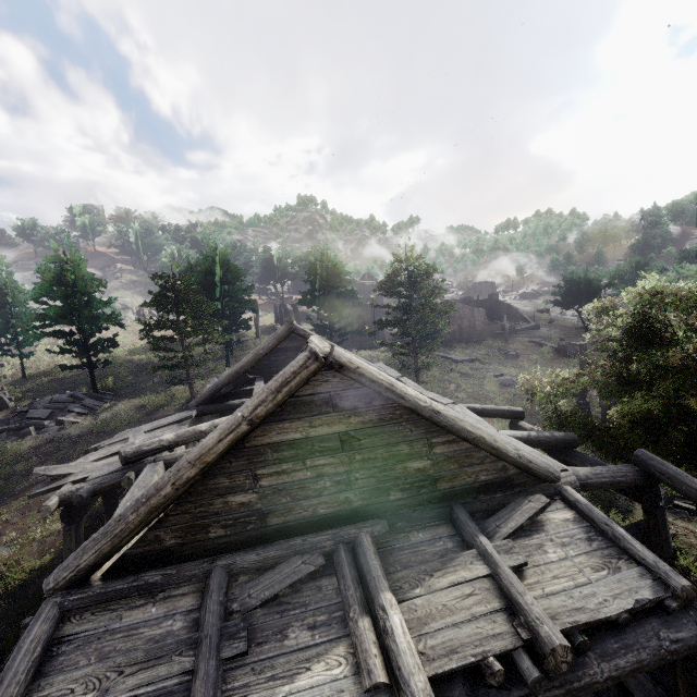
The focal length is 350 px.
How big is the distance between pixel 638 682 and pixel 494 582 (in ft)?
12.4

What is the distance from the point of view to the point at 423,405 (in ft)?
19.5

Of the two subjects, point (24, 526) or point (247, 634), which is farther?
point (24, 526)

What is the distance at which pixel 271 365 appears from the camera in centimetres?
1914

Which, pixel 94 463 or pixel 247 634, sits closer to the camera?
pixel 247 634

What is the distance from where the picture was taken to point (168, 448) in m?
9.90

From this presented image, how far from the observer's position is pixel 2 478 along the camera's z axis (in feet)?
56.8

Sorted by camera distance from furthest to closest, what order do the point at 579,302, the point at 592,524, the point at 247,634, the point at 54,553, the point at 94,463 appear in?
the point at 579,302 > the point at 54,553 > the point at 94,463 > the point at 592,524 > the point at 247,634

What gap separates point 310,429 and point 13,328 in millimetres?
35689

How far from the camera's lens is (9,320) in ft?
93.4

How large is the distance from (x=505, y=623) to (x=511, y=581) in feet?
1.75

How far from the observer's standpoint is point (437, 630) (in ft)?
14.8

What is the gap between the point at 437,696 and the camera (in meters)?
4.07

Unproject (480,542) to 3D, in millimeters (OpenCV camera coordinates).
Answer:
(2099, 3083, 5527)

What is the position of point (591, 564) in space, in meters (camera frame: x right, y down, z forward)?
(3.71, 3.29, 5.31)

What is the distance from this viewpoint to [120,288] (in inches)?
2788

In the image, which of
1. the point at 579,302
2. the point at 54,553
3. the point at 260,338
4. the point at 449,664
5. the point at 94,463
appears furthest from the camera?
the point at 579,302

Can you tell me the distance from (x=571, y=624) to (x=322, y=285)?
28.5 m

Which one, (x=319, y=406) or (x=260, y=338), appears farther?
(x=260, y=338)

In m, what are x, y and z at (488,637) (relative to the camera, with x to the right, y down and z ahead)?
(1.78, 3.67, 4.42)

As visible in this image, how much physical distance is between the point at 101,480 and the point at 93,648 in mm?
5607

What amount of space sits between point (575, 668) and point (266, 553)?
432cm

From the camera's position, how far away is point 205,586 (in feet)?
16.6
